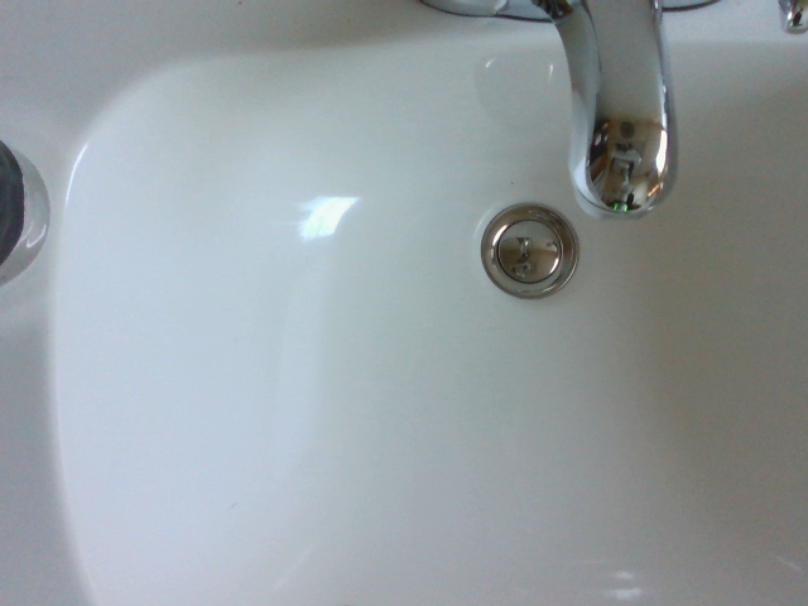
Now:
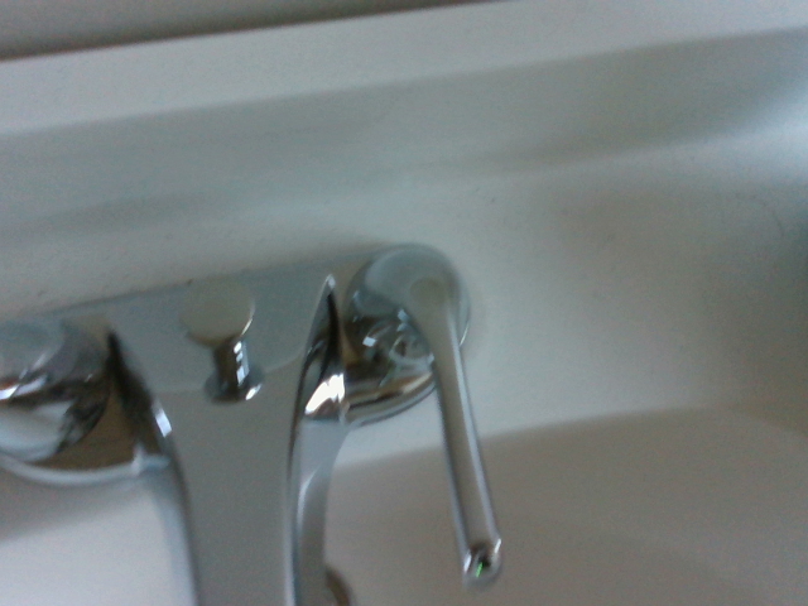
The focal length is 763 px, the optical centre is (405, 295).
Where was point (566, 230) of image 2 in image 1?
out of view
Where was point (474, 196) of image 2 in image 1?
out of view
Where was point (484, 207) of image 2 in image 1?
out of view
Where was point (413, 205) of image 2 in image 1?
out of view
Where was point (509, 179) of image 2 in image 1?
out of view
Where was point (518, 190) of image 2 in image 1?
out of view
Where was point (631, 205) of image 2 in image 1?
out of view
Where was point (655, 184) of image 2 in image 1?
out of view
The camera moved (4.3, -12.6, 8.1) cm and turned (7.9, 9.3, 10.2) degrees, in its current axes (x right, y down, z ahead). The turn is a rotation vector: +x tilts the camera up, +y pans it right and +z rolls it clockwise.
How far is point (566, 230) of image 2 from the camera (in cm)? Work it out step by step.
In image 1: out of view, so can't triangulate
Depth ≈ 27.4 cm
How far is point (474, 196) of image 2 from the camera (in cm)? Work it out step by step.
In image 1: out of view, so can't triangulate
Depth ≈ 27.2 cm
